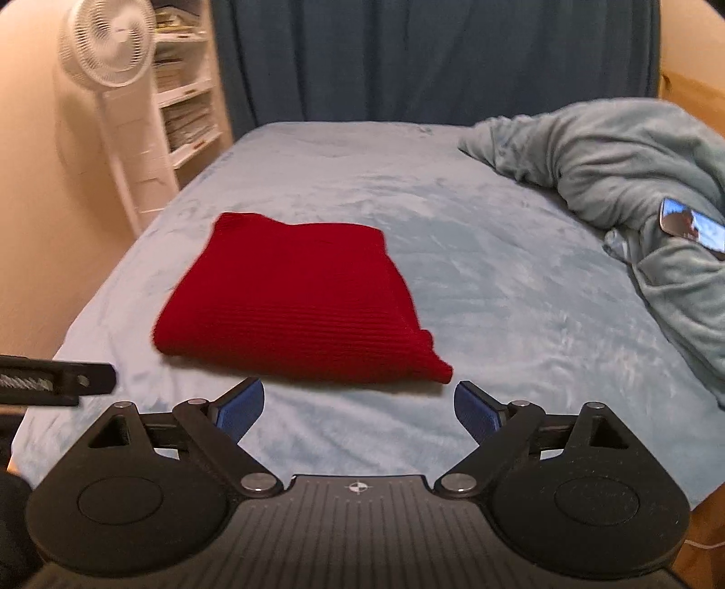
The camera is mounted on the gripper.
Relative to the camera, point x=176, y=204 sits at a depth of 733 mm.
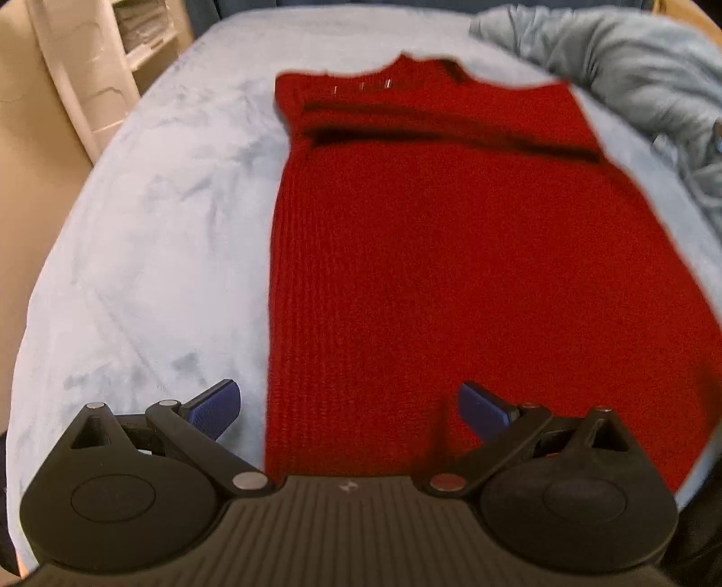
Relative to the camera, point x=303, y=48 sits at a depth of 566 mm.
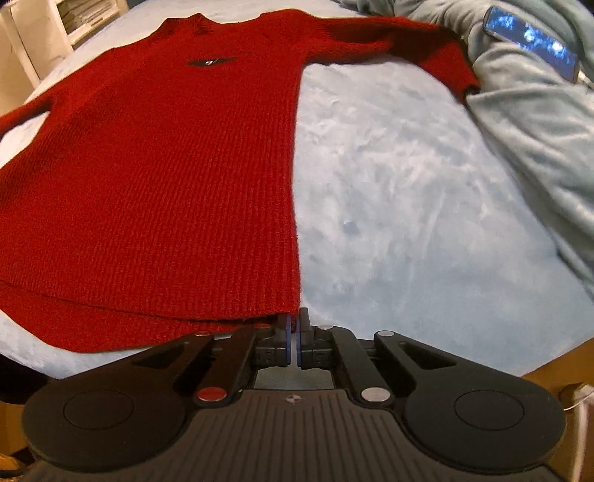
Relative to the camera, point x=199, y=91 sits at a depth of 296 mm.
